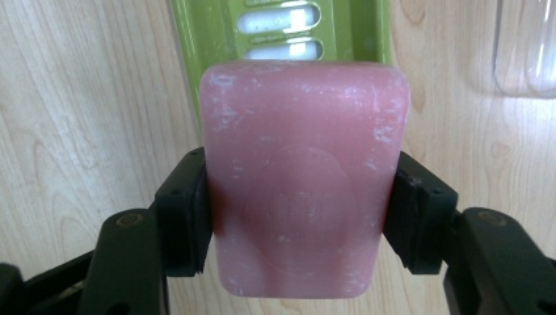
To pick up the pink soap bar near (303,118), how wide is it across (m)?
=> 0.043 m
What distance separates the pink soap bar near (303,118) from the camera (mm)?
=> 59 mm
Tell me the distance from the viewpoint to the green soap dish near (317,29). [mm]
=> 145 mm
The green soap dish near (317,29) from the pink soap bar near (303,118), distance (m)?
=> 0.105 m
